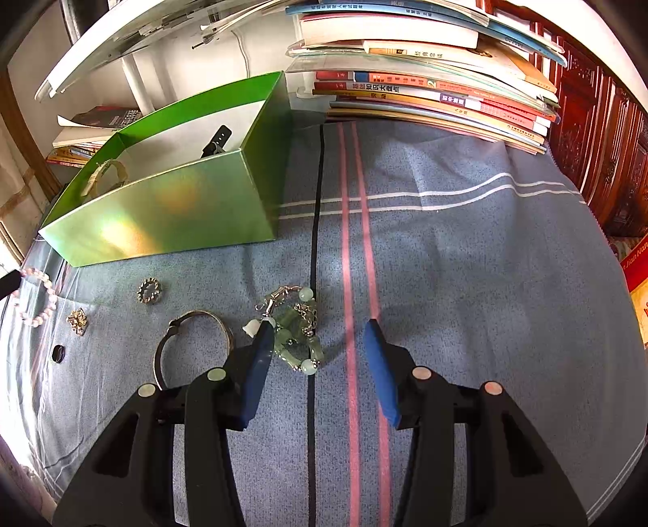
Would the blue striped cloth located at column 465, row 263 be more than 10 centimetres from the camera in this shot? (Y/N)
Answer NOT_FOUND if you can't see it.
Y
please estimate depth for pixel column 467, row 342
11.3 centimetres
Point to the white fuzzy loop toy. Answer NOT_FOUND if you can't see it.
NOT_FOUND
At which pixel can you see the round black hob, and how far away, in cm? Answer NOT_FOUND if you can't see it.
NOT_FOUND
